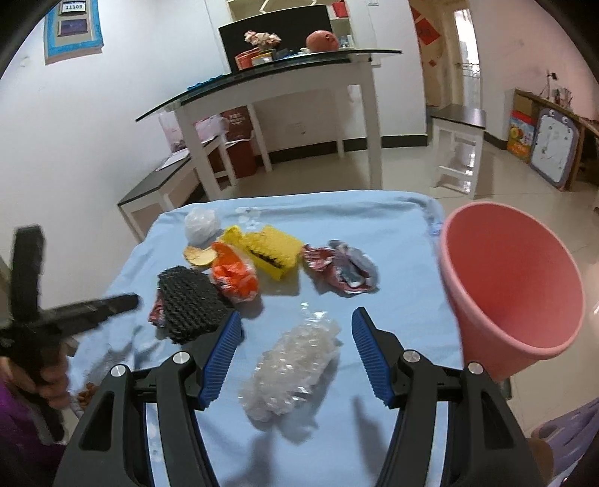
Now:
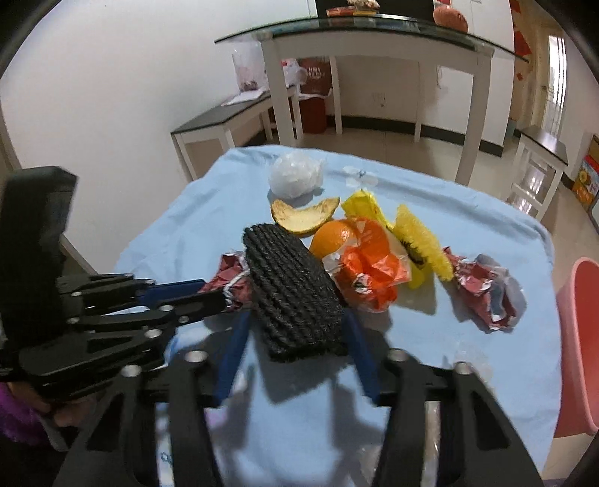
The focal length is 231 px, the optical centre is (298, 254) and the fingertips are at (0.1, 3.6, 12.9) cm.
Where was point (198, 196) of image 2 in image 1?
[141, 256]
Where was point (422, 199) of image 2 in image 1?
[297, 214]
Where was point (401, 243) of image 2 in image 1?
[250, 252]
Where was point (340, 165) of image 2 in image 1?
[234, 208]
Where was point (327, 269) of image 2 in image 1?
[212, 282]
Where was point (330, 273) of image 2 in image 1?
[214, 283]
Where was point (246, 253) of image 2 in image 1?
[160, 289]
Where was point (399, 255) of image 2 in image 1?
[244, 260]
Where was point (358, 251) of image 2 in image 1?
[219, 264]
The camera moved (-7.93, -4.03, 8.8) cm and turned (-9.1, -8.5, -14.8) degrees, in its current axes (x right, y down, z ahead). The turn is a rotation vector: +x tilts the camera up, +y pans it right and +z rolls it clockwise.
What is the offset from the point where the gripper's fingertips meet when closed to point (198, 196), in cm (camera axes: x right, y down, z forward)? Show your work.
Match in image 1: (141, 256)
Lens distortion: too large to triangulate
Estimated depth ≈ 30.3 cm
Right of the camera ≈ -14.4 cm
Down from the camera ≈ -8.4 cm
From the fingertips = (right, down, depth) − fingertips = (-14.4, -8.4, 30.3) − (0.1, 3.6, 12.9) = (-14.5, -12.0, 17.4) cm
If I closed now, would that point be between the fingertips? no
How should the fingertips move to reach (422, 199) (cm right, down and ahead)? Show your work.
Match in image 1: (297, 214)
Lens distortion: too large to triangulate
Estimated depth ≈ 23.9 cm
Right of the camera ≈ 14.8 cm
Down from the camera ≈ -6.5 cm
From the fingertips = (right, down, depth) − fingertips = (14.8, -6.5, 23.9) − (0.1, 3.6, 12.9) = (14.7, -10.1, 11.0) cm
If I closed now, would that point be between the fingertips? no
